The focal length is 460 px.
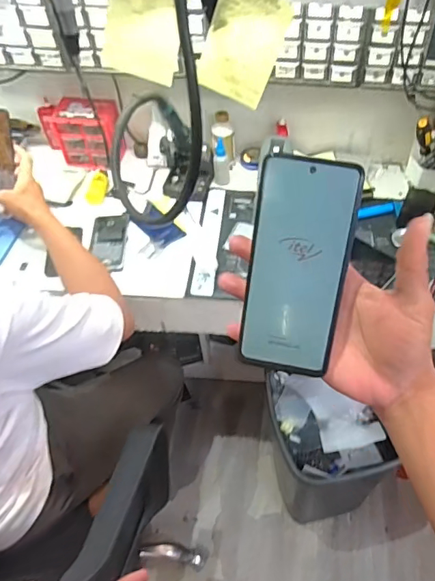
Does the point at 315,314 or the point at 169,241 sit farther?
the point at 169,241

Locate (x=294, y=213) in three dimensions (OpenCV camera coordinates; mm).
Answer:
(59, -55, 349)

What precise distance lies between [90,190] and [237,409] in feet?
2.99

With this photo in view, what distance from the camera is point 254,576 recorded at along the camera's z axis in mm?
1269

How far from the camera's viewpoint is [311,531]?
132.3cm

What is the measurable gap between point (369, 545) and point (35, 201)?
126.1 centimetres

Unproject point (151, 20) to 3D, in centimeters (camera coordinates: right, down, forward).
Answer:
(-8.8, -38.1, 74.5)

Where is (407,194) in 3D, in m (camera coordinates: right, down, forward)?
(0.459, -0.227, 1.104)

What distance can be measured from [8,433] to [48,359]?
0.16 m

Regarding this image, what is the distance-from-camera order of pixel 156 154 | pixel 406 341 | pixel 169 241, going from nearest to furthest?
pixel 406 341, pixel 169 241, pixel 156 154

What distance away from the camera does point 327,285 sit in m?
0.35

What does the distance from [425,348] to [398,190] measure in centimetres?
87.0

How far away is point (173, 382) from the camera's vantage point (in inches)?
44.84

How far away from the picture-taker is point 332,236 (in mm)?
343

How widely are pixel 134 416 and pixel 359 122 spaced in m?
0.89

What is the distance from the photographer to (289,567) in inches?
50.32

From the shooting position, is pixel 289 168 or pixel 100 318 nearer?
pixel 289 168

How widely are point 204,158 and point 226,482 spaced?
0.98 m

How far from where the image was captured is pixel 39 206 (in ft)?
3.16

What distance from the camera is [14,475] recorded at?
808mm

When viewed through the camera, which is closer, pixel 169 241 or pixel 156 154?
pixel 169 241

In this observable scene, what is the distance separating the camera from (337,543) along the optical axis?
4.241 ft

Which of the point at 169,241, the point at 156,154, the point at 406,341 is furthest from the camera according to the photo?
the point at 156,154
